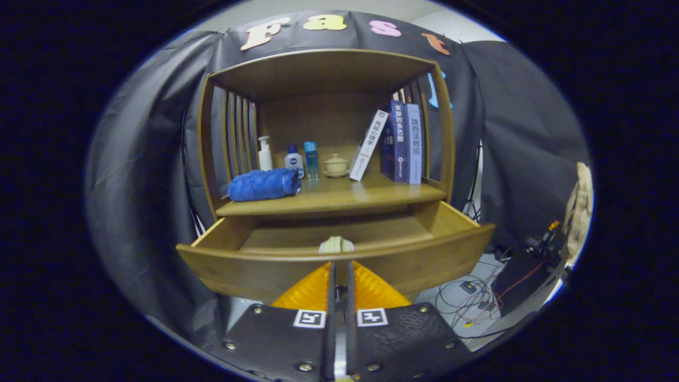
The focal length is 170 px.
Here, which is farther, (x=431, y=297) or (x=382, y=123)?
(x=431, y=297)

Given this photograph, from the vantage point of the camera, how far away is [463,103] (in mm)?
675

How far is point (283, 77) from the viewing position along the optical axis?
0.356 metres

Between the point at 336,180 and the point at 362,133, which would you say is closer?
the point at 336,180

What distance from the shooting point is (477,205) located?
101.4 centimetres

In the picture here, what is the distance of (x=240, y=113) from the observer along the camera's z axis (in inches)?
16.57

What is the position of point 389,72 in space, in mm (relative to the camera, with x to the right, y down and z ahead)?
(132, -413, 357)

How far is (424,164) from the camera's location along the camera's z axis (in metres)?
0.439

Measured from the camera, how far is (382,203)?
1.123ft

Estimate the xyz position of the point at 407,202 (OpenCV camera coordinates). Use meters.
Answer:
(0.134, 0.011, 0.347)

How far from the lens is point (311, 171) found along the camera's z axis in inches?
23.28

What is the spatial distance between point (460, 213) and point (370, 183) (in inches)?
10.42

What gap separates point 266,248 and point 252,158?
1.198 ft

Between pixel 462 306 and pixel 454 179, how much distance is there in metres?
0.820

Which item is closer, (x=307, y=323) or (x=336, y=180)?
(x=307, y=323)

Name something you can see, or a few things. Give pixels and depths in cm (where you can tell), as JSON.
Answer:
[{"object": "countertop", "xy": [339, 197], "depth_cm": 37.6}, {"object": "drawer", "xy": [339, 260]}, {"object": "little lidded cup", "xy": [335, 165], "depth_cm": 55.8}, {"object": "rolled blue towel", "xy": [263, 184], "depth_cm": 37.1}]

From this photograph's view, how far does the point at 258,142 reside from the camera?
565 millimetres

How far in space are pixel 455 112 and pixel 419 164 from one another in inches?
25.41
